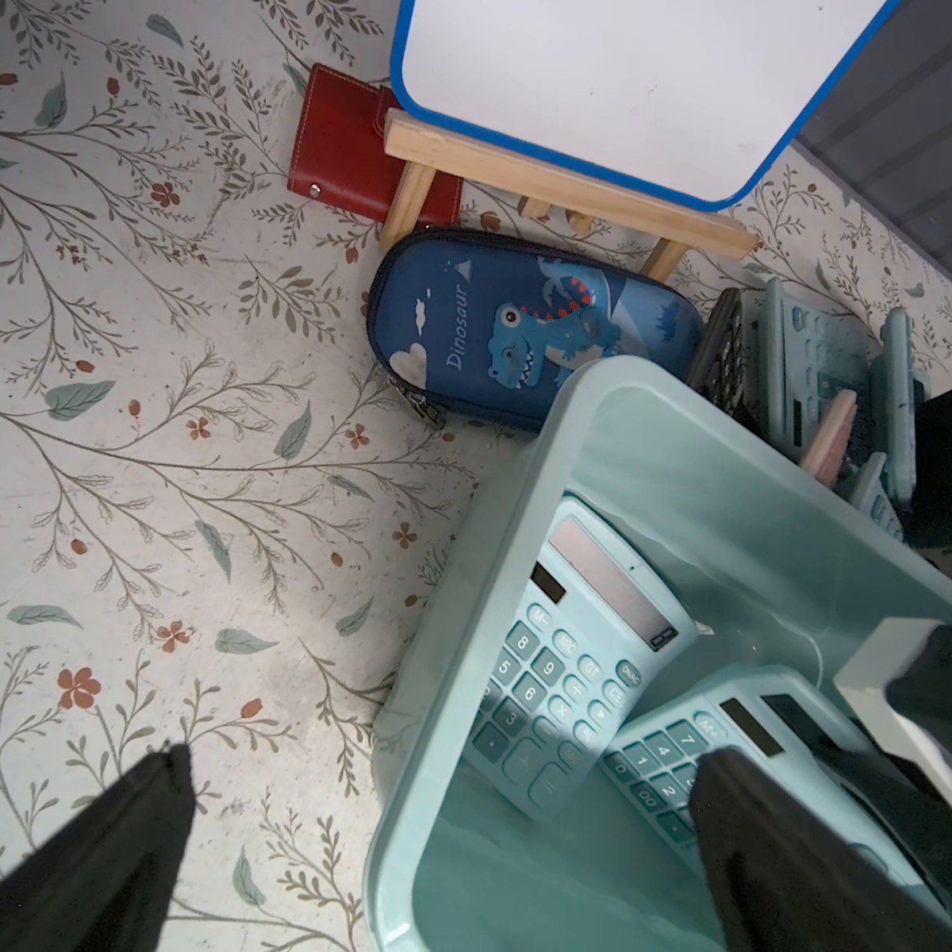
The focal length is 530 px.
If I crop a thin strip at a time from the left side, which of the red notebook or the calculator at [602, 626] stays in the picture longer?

the calculator

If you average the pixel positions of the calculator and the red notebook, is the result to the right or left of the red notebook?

right

